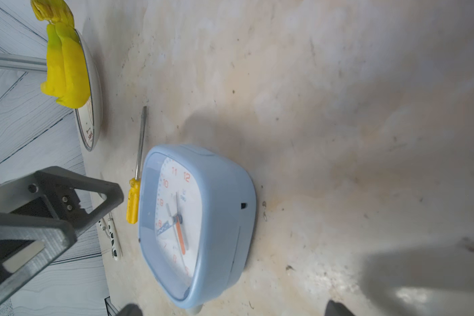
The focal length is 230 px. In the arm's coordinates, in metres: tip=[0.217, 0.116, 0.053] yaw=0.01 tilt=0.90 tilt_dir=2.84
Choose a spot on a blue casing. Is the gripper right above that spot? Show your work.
Blue casing: at (226, 187)
Where the gripper would land: (299, 265)
Error right in the image ≈ -0.033 m
Error up in the image ≈ 0.038 m
Image right, in the arm's axes = (cos(yaw), sin(yaw)) = (cos(0.01), sin(0.01)) = (1.000, 0.010)
Image up, in the arm's axes = (-sin(yaw), cos(yaw)) = (-0.010, 1.000)
Move = error right · image right + error up · image up = -0.033 · (1.000, 0.010) + 0.038 · (-0.010, 1.000) = (-0.033, 0.038) m
Goal = tip + move = (0.217, 0.116) + (-0.033, 0.038) = (0.184, 0.154) m
Length of the move = √((-0.033)² + 0.038²) = 0.050 m
Lined up (within 0.02 m)? 0.050 ≥ 0.02, so no
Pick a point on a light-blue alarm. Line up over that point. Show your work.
Light-blue alarm: at (186, 195)
Where the gripper would land: (299, 265)
Error right in the image ≈ -0.061 m
Error up in the image ≈ 0.030 m
Image right, in the arm's axes = (cos(yaw), sin(yaw)) = (cos(0.01), sin(0.01)) = (1.000, 0.010)
Image up, in the arm's axes = (-sin(yaw), cos(yaw)) = (-0.010, 1.000)
Move = error right · image right + error up · image up = -0.061 · (1.000, 0.010) + 0.030 · (-0.010, 1.000) = (-0.061, 0.029) m
Goal = tip + move = (0.217, 0.116) + (-0.061, 0.029) = (0.156, 0.145) m
Length of the move = √((-0.061)² + 0.029²) = 0.068 m
Lined up before moving (within 0.02 m)? 0.068 ≥ 0.02, so no
